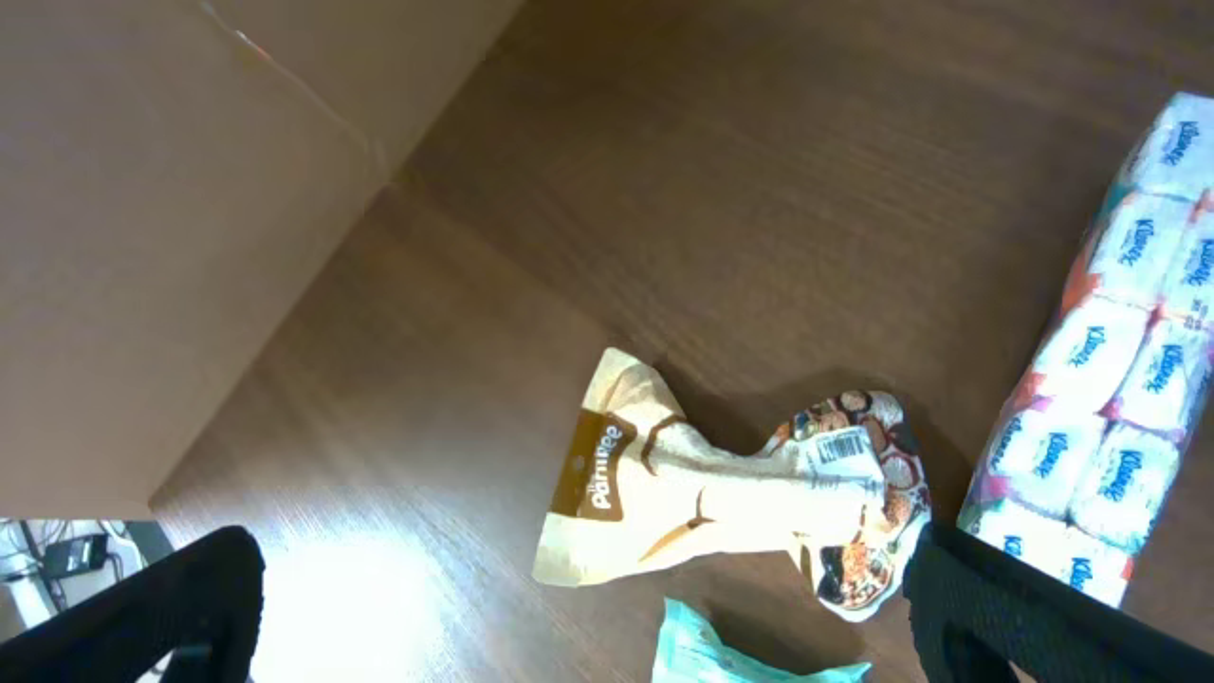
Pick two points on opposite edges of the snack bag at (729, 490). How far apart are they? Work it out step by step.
True size ≈ 20.8 cm
Edges: (564, 464), (923, 522)
Size in pixels = √((923 − 564)² + (522 − 464)²) = 364 px
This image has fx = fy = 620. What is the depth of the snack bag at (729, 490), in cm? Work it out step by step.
Depth = focal length × true size / size in pixels = 620 × 20.8 / 364 = 35.4 cm
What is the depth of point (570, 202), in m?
0.50
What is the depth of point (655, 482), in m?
0.36
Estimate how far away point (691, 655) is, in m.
0.34
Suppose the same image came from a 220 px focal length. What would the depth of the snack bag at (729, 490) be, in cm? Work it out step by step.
Depth = focal length × true size / size in pixels = 220 × 20.8 / 364 = 12.6 cm
